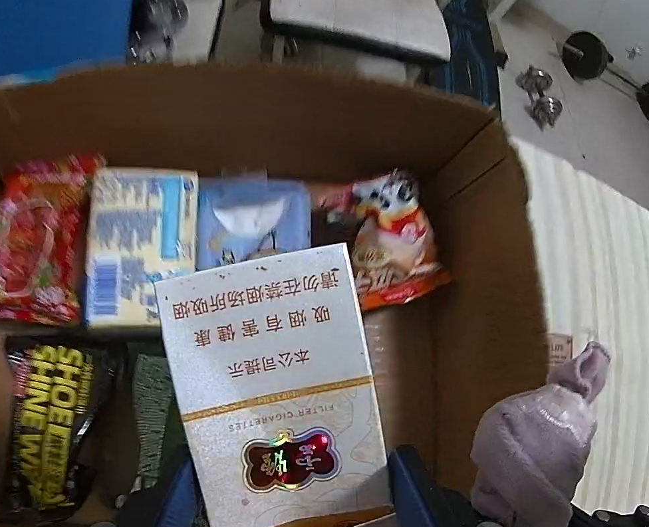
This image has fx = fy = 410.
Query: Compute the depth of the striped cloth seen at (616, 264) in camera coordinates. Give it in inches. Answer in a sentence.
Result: From the lens, the striped cloth seen at (616, 264) is about 15.1 inches away.
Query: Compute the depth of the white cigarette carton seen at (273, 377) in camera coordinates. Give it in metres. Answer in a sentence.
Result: The estimated depth of the white cigarette carton seen at (273, 377) from the camera is 0.099 metres.
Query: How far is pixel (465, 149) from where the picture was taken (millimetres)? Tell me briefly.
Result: The z-distance from the camera to pixel (465, 149) is 246 millimetres.
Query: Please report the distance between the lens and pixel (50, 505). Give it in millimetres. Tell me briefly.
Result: The z-distance from the camera to pixel (50, 505) is 159 millimetres.
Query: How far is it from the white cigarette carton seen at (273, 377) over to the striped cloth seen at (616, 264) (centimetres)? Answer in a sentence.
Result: The actual distance between the white cigarette carton seen at (273, 377) and the striped cloth seen at (616, 264) is close to 44.8 centimetres.
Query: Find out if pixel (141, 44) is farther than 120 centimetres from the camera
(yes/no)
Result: no
